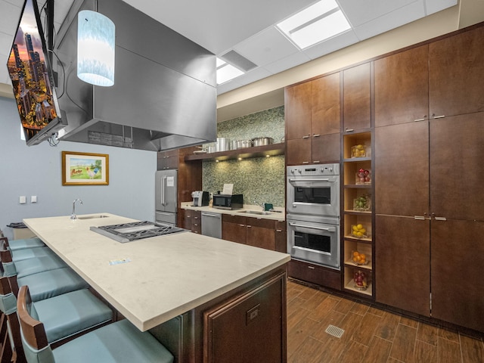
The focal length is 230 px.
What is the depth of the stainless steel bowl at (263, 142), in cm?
397.9
